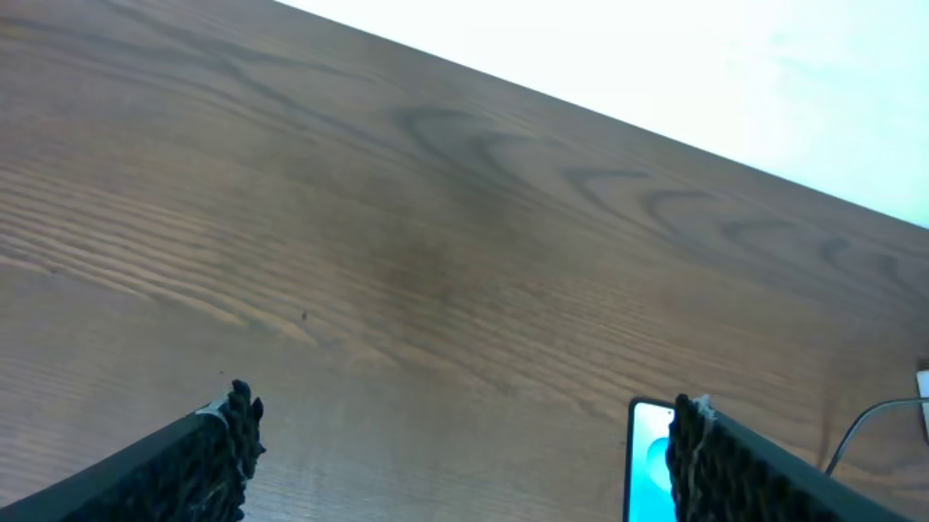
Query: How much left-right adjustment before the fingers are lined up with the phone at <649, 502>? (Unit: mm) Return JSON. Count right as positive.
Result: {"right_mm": 160}
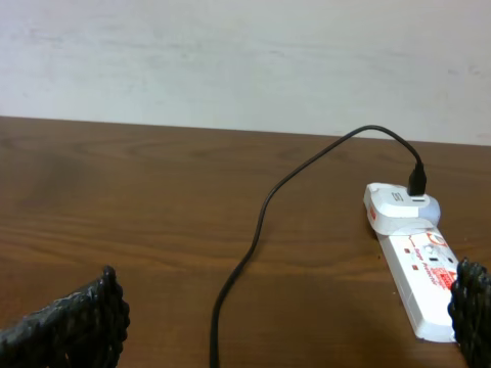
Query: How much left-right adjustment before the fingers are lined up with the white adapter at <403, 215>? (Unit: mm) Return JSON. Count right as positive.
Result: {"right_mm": 120}
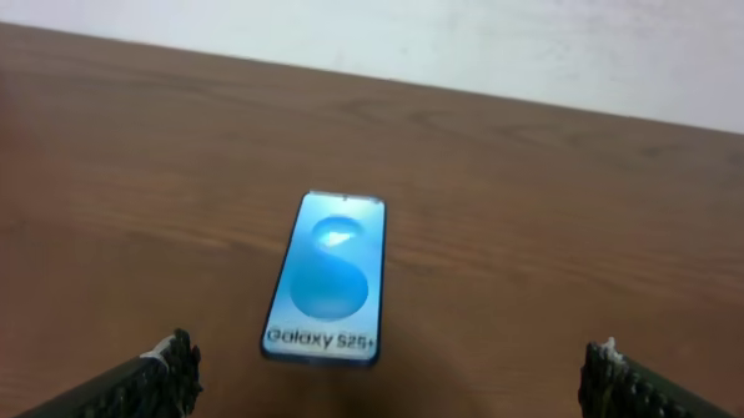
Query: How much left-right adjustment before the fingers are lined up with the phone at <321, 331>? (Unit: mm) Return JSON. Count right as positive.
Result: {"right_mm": -46}
